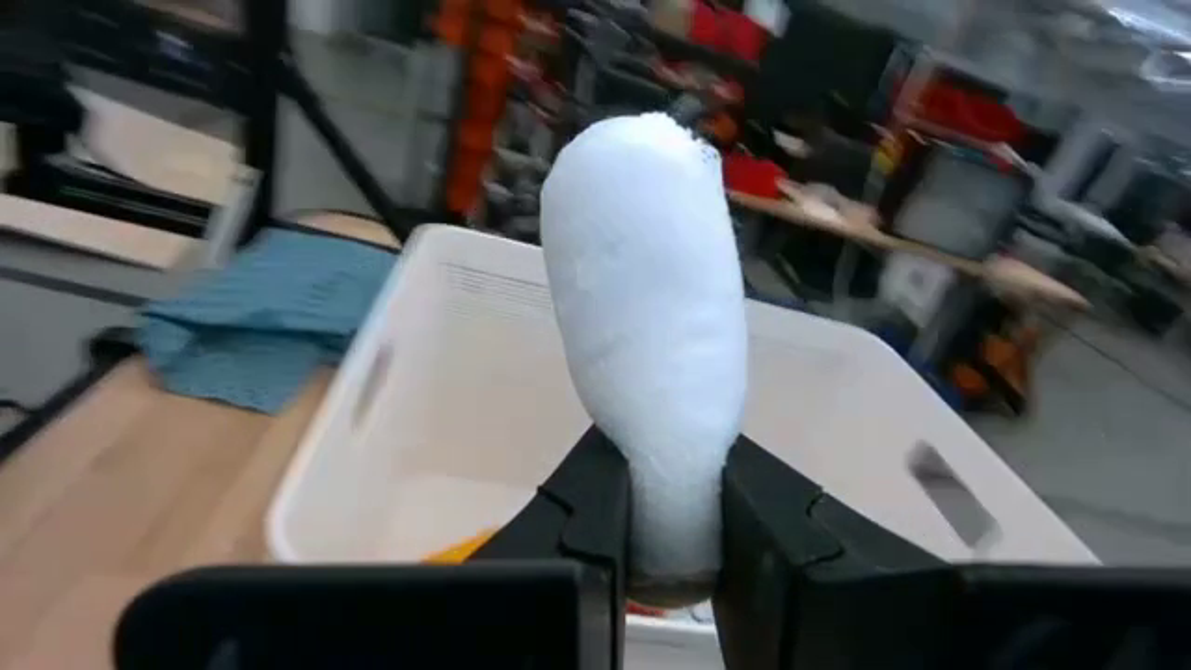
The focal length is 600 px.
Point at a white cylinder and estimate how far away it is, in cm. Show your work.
Location: (650, 335)
Edges: (615, 118), (705, 597)
Span in pixels = √((705 - 615)² + (597 - 118)²) = 487 px
Real span ≈ 7.2 cm
Depth = focal length · real span / span in pixels = 600 · 7.2 / 487 = 8.9 cm
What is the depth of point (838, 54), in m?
3.85
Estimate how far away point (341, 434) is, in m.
0.25
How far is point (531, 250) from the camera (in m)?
0.43
